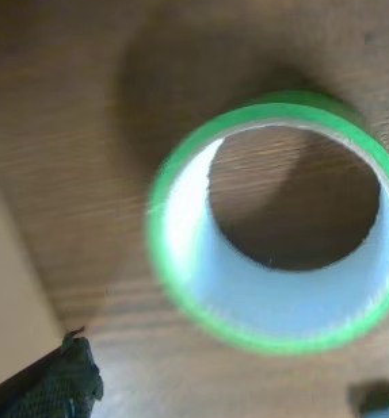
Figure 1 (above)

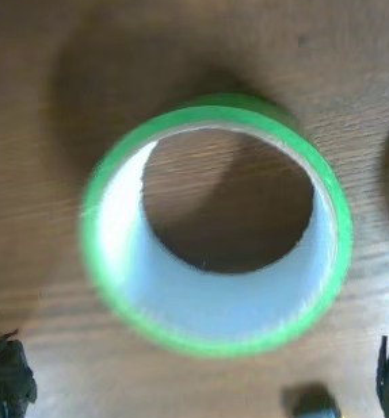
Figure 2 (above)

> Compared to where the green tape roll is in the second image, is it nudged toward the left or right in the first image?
Right.
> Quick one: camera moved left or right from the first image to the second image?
Right.
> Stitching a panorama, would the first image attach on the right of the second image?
No.
